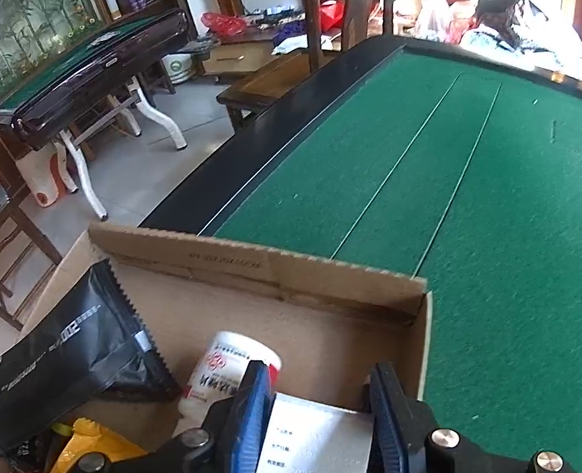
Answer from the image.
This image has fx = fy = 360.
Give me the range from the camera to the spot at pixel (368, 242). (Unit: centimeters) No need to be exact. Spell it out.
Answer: Twenty-one centimetres.
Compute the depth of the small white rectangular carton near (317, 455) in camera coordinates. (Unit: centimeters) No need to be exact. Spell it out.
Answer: Nine centimetres.
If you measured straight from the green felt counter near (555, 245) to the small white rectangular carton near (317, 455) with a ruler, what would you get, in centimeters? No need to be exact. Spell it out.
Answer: Nineteen centimetres.
